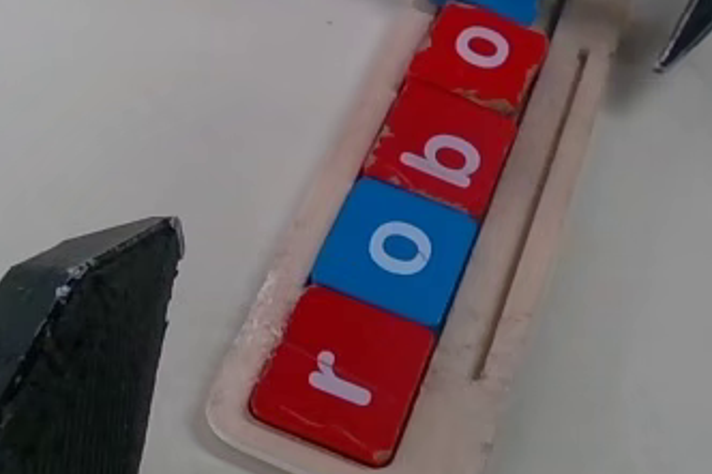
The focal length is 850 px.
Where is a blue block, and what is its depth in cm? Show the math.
Position in the image: (397, 249)
Edge pixels: (332, 225), (460, 276)
Apparent span = sqrt((460 - 332)^2 + (276 - 225)^2) = 138 px
Physical span ≈ 3.2 cm
Depth = focal length * physical span / apparent span = 850 * 3.2 / 138 = 19.7 cm
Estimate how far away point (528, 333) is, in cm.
19.7
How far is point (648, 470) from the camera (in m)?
0.183
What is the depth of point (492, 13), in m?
0.242
